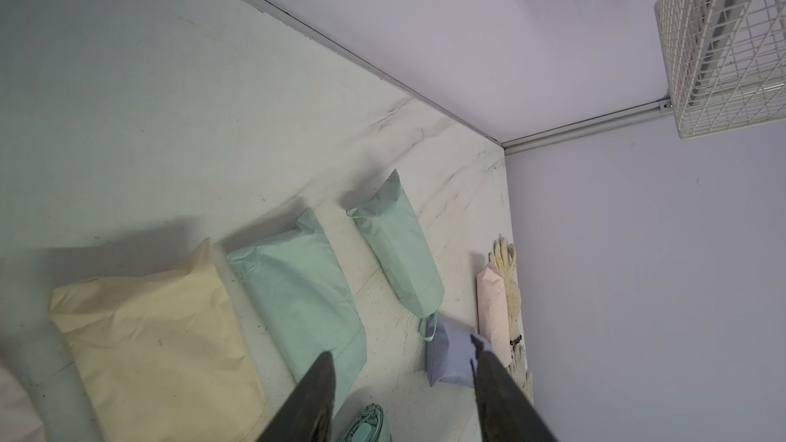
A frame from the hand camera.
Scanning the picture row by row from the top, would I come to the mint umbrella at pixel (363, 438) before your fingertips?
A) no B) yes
A
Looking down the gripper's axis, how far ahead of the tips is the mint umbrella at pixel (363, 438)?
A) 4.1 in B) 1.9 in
A
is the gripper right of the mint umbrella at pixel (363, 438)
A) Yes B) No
A
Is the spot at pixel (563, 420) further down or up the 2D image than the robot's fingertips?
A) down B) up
A
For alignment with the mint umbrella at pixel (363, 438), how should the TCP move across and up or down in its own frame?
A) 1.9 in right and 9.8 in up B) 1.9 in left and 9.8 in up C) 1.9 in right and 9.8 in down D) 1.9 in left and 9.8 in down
D
